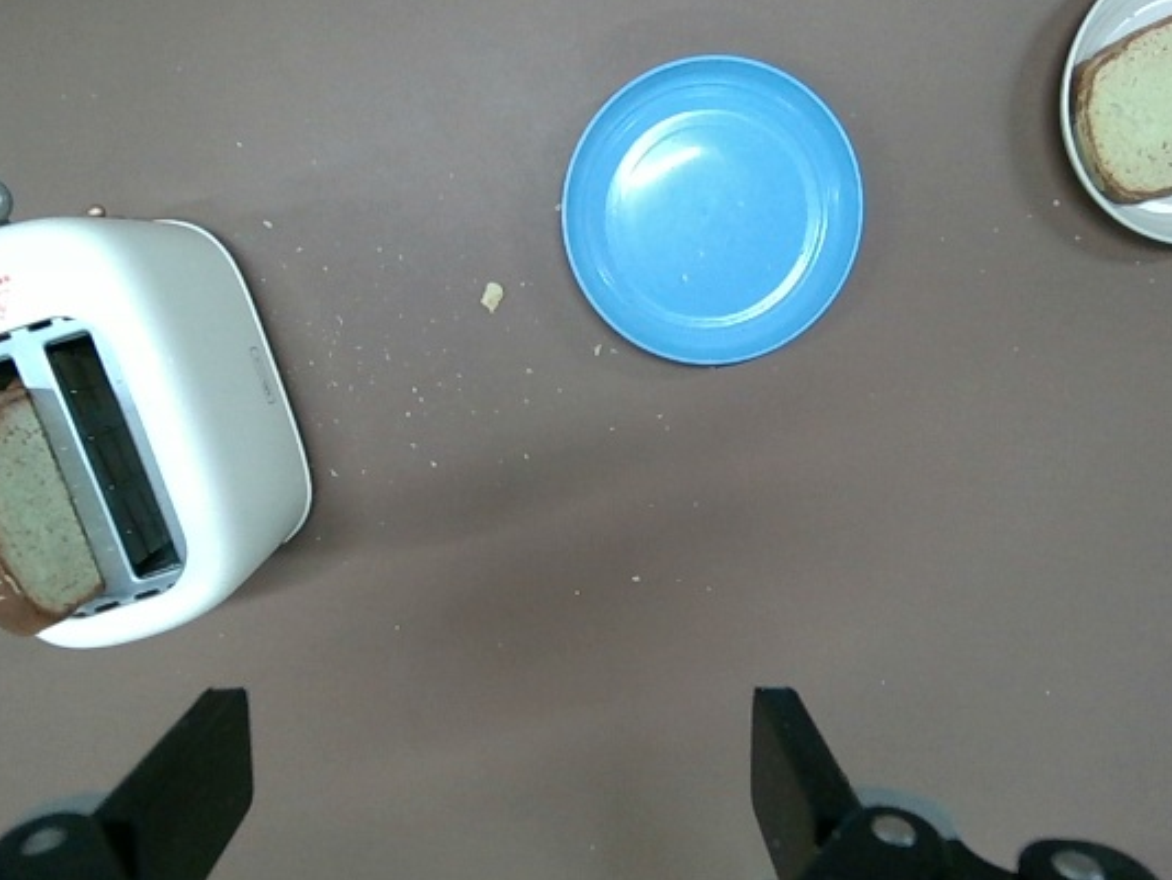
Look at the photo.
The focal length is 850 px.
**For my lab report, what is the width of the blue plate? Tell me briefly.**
Something like 19.8 cm.

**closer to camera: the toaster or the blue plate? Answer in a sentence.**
The toaster is nearer.

